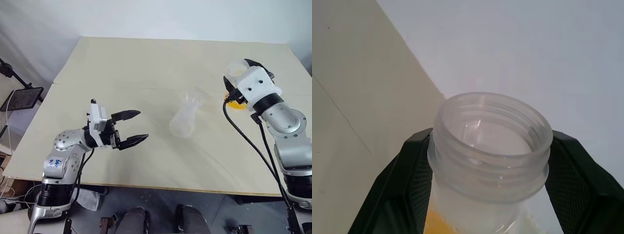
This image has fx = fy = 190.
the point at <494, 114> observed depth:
3.8 inches
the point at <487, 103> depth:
3.8 inches
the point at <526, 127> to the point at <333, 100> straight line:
11.6 inches
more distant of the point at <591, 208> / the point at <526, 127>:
The point at <526, 127>
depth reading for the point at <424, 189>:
2.8 inches
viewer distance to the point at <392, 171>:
2.5 inches
